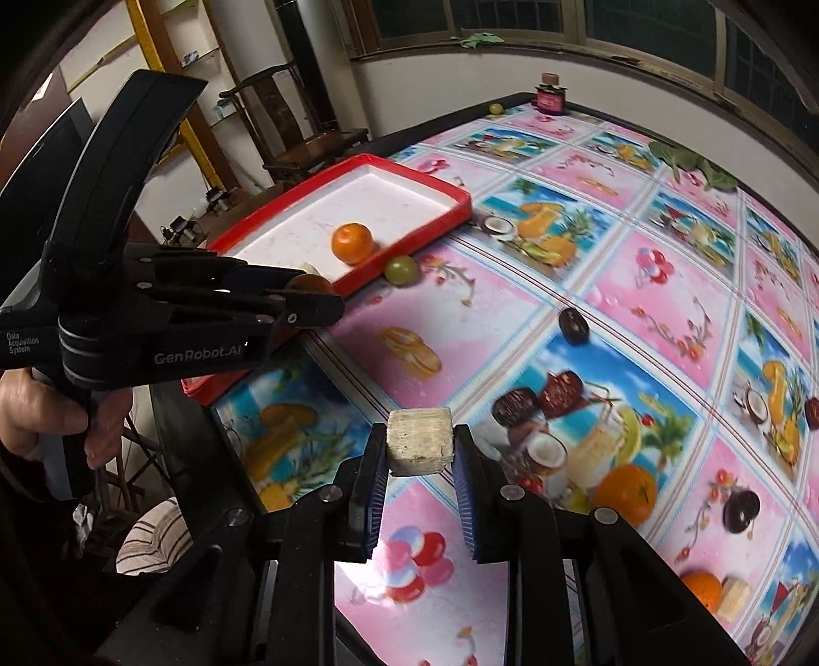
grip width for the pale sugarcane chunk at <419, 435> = 24 millimeters
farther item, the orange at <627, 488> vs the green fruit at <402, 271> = the green fruit
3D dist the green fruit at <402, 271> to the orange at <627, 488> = 219 millimeters
